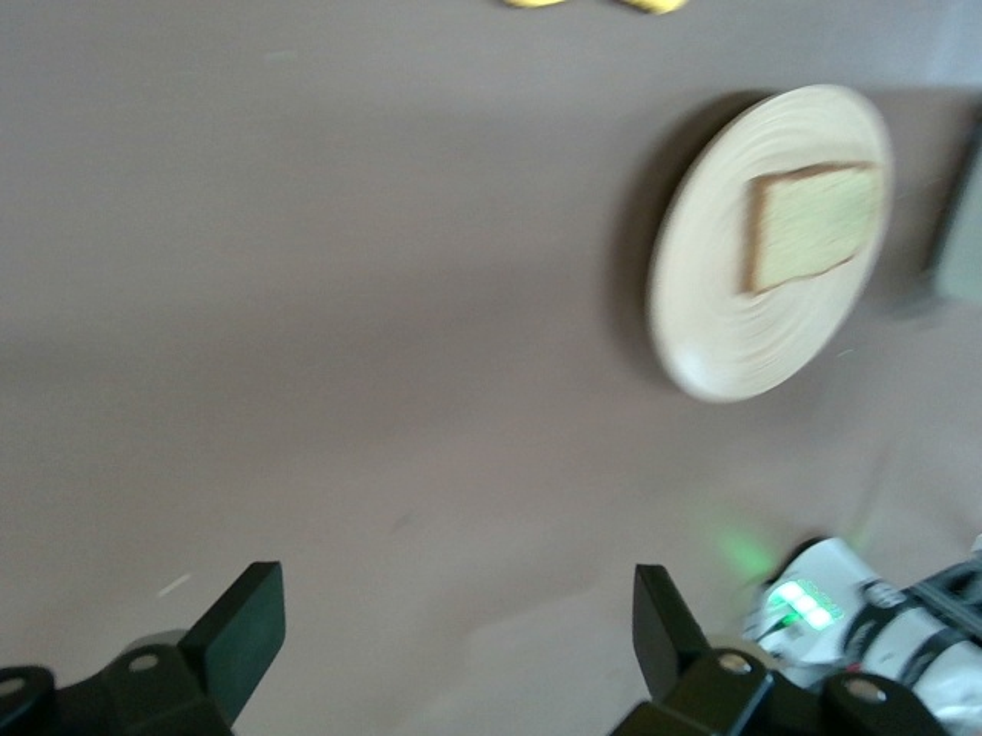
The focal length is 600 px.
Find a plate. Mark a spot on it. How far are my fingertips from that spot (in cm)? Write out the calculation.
Where the fingertips would meet: at (458, 599), depth ≈ 16.4 cm
Plate: at (731, 344), depth ≈ 60.2 cm
Forward = object depth - fingertip depth = 60.2 - 16.4 = 43.8 cm
Right of the fingertips ≈ 24.9 cm
Down from the fingertips ≈ -9.3 cm
Straight-line distance = √(forward² + right² + down²) = √(43.8² + 24.9² + (-9.3)²) = 51.2 cm
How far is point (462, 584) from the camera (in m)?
0.602
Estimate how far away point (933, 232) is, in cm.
73.9
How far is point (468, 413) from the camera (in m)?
0.520
